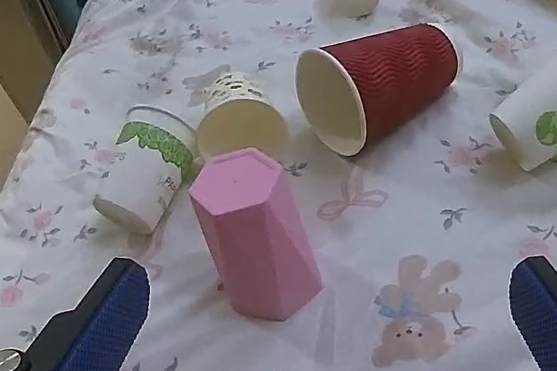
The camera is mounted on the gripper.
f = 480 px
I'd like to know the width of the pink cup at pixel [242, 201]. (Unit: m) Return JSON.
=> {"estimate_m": 0.054}
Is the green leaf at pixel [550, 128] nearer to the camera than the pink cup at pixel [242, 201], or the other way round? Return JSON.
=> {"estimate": "pink cup"}
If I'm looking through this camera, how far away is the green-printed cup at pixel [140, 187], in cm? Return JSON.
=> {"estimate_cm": 32.1}
